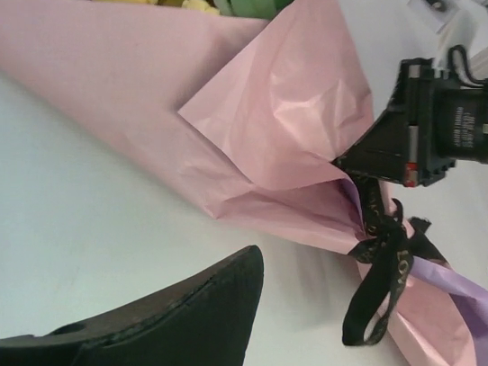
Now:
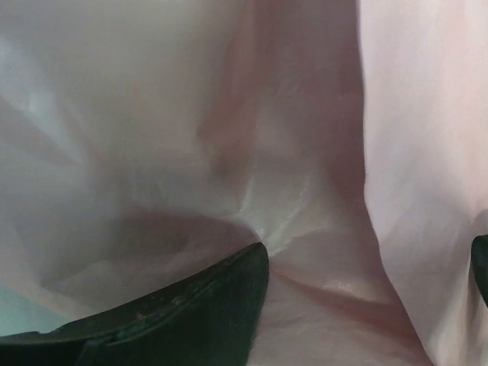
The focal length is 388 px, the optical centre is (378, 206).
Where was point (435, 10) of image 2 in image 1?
[279, 108]
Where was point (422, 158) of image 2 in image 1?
[284, 170]
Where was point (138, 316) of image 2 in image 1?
on the gripper
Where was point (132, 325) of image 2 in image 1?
on the gripper
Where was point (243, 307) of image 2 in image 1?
on the gripper
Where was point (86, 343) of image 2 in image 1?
on the gripper
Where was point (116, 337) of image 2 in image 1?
on the gripper
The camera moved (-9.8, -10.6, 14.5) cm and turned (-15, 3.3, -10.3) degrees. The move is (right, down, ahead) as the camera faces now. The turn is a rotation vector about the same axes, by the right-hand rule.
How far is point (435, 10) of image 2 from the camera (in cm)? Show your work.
In image 1: (279, 108)
Lens distortion: small
With the camera's turn undone = (279, 108) rotated by (15, -3.3, 10.3) degrees = (273, -34)
Disparity in x = 273 - 435 = -162 px
Pixels from centre = 273 - 378 = -105 px
Depth = (focal length * move right - pixels from centre * move ahead) / disparity = (388 * (-9.8) - (-105) * 14.5) / (-162) = (-3802.4 - (-1522.5)) / (-162) = -2279.9 / (-162) = 14.1 cm
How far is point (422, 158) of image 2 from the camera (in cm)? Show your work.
In image 1: (284, 170)
Lens distortion: small
With the camera's turn undone = (284, 170) rotated by (15, -3.3, 10.3) degrees = (271, 41)
Disparity in x = 271 - 422 = -151 px
Pixels from centre = 271 - 378 = -107 px
Depth = (focal length * move right - pixels from centre * move ahead) / disparity = (388 * (-9.8) - (-107) * 14.5) / (-151) = (-3802.4 - (-1551.5)) / (-151) = -2250.9 / (-151) = 14.9 cm
